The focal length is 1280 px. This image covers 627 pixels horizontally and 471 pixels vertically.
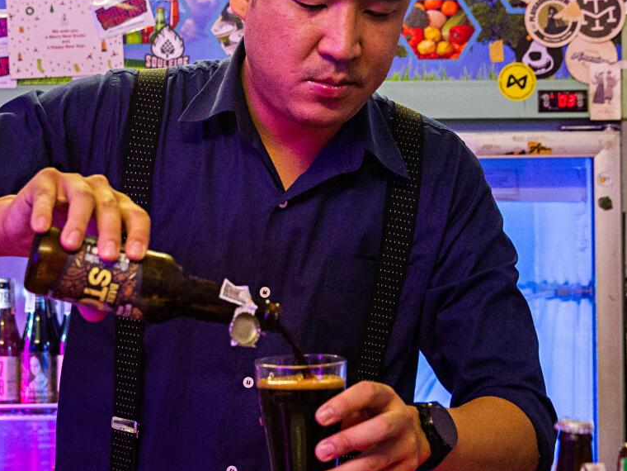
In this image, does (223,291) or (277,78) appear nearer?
(223,291)

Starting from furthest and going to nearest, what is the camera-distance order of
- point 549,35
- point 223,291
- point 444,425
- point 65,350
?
point 549,35 → point 65,350 → point 444,425 → point 223,291

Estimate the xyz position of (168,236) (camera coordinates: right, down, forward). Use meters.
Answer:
(-0.26, 0.00, 2.27)

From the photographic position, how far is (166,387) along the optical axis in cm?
216

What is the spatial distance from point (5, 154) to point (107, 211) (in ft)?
2.23

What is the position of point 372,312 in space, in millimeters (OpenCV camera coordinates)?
(100, 132, 2184)

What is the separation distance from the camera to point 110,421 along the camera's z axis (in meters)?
2.16

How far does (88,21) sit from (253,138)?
134 cm

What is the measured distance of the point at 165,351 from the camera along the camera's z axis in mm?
2170

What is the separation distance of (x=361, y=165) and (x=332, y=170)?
6 centimetres

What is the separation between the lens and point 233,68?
230 centimetres

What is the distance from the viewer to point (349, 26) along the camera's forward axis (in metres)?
2.04

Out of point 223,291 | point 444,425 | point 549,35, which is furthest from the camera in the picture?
point 549,35

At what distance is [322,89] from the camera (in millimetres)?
2099

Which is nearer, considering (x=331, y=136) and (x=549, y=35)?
(x=331, y=136)

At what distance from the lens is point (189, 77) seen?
2.35 m

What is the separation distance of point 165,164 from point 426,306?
20.8 inches

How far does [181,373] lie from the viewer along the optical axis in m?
2.17

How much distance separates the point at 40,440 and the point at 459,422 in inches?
71.4

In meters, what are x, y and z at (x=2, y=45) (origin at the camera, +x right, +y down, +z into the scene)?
(-0.84, -0.51, 3.43)

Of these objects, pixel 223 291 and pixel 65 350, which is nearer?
pixel 223 291

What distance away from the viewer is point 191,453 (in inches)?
84.4

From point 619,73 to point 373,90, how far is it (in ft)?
4.55
